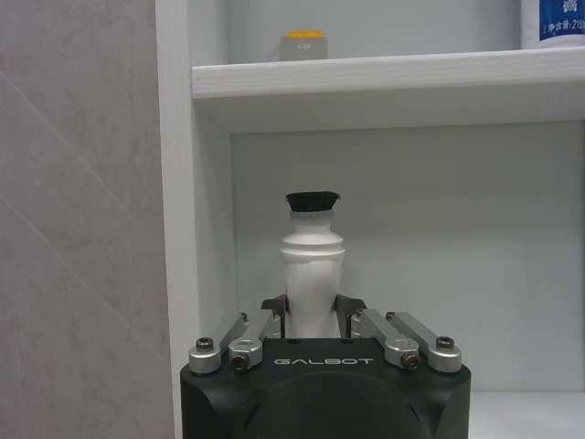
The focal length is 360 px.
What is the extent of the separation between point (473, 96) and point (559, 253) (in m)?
0.158

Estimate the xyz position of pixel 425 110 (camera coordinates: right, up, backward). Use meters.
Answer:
(0.082, 0.070, -0.222)

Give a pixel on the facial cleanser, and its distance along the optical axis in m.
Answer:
(311, 275), 0.213 m

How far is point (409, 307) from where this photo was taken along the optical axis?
0.281 metres

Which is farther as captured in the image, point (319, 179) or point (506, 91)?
point (319, 179)

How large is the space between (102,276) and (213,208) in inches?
5.79

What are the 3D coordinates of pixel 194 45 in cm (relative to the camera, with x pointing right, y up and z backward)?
(-5.3, 9.6, -19.3)

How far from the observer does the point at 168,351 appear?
0.986 ft

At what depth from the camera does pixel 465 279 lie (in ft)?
0.910

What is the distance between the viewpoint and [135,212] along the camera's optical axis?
0.298m

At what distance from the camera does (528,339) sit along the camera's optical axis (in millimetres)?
276

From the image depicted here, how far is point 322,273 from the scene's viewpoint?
0.700 feet

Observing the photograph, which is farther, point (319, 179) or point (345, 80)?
point (319, 179)

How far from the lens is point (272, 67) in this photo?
185 millimetres

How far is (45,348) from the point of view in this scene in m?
0.310

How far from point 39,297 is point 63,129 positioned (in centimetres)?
14.6

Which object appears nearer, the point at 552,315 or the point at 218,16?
the point at 218,16

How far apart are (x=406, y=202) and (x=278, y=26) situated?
0.554ft
